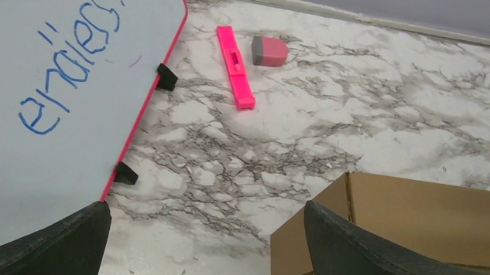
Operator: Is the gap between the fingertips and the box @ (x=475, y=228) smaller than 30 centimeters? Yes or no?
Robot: yes
